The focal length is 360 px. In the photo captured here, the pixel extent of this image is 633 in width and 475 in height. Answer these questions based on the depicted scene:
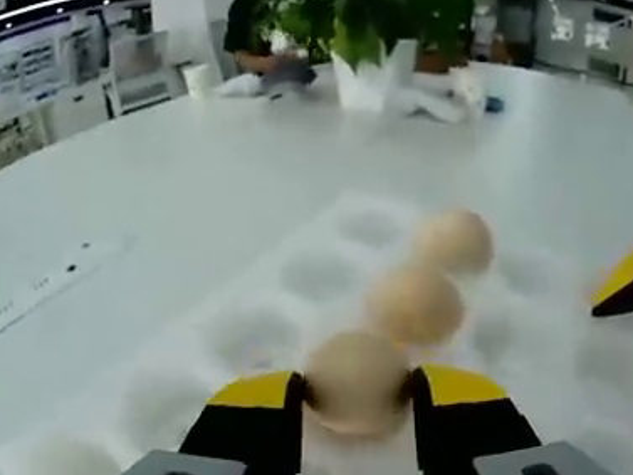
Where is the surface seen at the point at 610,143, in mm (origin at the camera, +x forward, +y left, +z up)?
(411, -467, 140)

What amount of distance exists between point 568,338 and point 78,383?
253 millimetres

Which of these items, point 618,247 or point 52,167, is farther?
point 52,167

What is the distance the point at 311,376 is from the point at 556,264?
0.506ft

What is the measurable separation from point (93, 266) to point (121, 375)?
15.8 centimetres

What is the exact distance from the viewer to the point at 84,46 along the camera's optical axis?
2217 mm

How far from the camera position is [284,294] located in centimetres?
17.1

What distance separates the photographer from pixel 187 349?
144 millimetres

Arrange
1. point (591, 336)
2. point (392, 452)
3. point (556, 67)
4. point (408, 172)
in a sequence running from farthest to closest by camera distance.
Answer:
point (556, 67), point (408, 172), point (591, 336), point (392, 452)

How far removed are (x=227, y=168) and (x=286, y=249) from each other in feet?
0.739

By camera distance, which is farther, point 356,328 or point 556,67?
point 556,67

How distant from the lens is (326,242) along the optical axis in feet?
0.669

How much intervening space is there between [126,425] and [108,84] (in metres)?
2.539

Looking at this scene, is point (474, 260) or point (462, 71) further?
point (462, 71)

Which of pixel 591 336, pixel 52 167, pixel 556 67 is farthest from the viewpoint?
pixel 556 67

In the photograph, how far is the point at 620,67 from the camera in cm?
369.6

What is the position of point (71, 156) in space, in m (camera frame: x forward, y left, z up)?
(0.515, 0.442, 0.129)

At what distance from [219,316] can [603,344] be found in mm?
180

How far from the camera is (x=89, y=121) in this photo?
193.4 cm

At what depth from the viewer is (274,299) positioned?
0.168 m

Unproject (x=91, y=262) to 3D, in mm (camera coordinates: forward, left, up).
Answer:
(252, 186, -25)

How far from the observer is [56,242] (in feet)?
0.926

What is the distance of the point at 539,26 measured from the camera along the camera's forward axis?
423.0 centimetres
